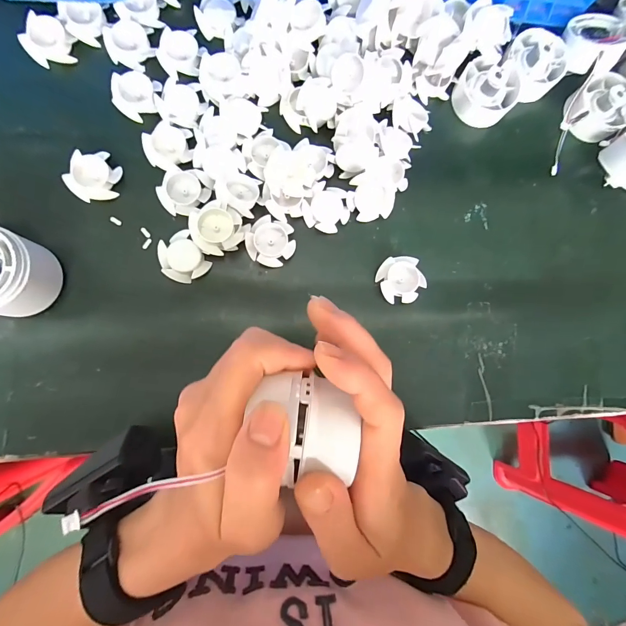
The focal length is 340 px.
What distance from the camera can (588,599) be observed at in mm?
1031

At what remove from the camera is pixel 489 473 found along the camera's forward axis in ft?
3.40

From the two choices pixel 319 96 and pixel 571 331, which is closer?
pixel 319 96

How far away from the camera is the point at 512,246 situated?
31.9 cm

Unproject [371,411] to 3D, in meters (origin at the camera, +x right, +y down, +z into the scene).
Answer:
(0.024, 0.041, 0.142)

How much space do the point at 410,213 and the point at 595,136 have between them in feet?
0.65

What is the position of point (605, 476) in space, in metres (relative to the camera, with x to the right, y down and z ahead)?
(0.904, 0.505, 1.057)

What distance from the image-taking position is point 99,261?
28.4cm

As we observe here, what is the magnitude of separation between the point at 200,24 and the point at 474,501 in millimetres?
1251

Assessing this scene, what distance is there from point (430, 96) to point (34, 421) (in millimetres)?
438

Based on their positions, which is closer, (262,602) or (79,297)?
(262,602)

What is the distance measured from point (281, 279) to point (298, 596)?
8.64 inches

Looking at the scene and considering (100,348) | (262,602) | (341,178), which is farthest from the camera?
(341,178)

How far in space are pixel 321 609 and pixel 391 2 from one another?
436 mm

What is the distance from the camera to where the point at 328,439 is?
0.481 ft

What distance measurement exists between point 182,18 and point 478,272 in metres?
0.35

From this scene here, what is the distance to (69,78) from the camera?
0.29 metres

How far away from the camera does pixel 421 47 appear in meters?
0.29

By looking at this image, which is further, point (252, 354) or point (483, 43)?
point (483, 43)

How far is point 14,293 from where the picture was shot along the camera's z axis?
9.09 inches

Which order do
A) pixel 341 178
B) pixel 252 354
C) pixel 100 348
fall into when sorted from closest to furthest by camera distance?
1. pixel 252 354
2. pixel 100 348
3. pixel 341 178

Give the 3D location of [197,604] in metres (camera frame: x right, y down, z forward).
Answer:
(-0.067, 0.170, 0.200)

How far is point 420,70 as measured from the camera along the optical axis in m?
0.31
